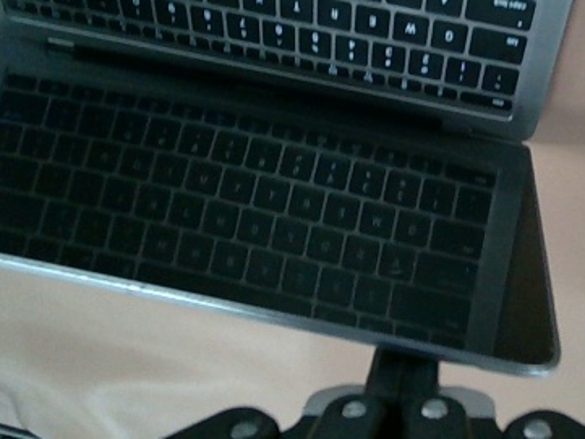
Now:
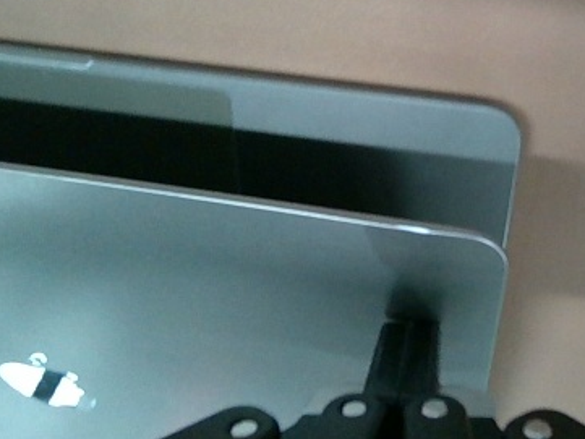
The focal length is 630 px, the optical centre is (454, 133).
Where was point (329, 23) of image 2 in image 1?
out of view
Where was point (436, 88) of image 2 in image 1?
out of view
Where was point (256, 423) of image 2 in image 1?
on the gripper
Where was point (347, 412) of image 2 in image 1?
on the gripper
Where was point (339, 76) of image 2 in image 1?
out of view
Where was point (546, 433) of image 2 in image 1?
on the gripper
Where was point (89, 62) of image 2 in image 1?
out of view
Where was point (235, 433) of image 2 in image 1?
on the gripper
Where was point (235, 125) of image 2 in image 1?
out of view
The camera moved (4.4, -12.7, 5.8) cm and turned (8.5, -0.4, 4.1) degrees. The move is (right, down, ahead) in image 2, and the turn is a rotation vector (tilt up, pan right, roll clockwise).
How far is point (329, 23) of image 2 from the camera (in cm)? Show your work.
In image 1: out of view, so can't triangulate
Estimated depth ~ 17.4 cm
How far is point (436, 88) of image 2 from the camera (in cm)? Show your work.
In image 1: out of view, so can't triangulate
Estimated depth ~ 17.9 cm
